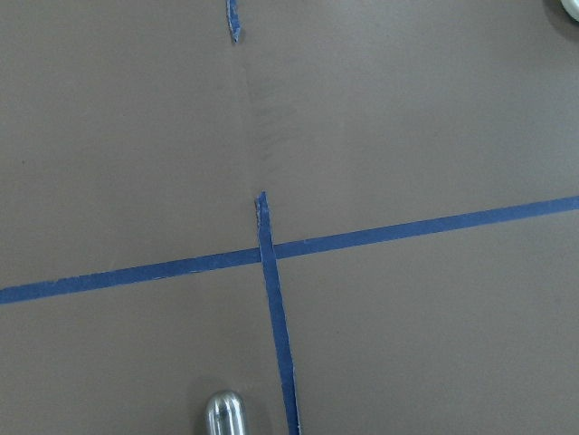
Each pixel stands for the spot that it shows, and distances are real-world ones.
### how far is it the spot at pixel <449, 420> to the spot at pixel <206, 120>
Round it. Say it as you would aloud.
twenty-six centimetres

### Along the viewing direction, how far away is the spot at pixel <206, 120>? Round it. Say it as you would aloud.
twenty-eight centimetres

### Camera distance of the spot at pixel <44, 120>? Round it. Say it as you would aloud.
twenty-seven centimetres

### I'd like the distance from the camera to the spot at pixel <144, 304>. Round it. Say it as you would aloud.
twenty-six centimetres

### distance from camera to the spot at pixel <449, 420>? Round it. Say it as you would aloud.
twenty-eight centimetres

